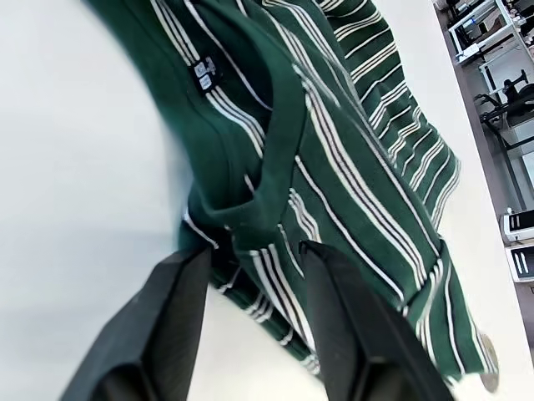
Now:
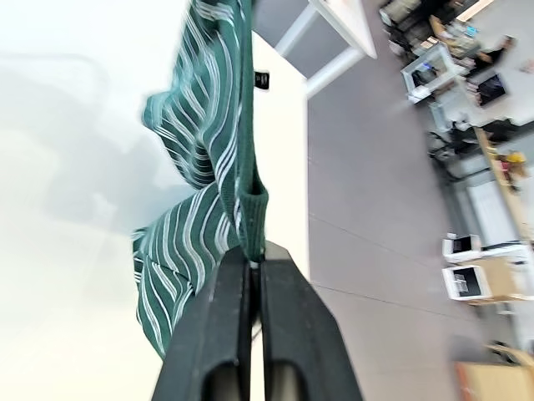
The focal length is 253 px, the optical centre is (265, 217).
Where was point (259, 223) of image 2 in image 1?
moved
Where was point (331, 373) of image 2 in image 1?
on the gripper
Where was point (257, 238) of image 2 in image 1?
moved
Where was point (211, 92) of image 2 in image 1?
moved
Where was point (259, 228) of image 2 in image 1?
moved
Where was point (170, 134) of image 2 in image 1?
moved
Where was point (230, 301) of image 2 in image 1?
on the gripper
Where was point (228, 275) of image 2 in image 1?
on the gripper
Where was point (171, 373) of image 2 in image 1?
on the gripper
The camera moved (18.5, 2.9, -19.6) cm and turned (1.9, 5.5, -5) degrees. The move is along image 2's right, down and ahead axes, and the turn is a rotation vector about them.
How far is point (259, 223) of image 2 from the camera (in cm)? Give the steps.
Match in image 1: it moved, so can't triangulate
Depth ≈ 7.8 cm
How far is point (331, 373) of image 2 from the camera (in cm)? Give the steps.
Match in image 1: it moves with the camera, so can't triangulate
Depth ≈ 5.7 cm
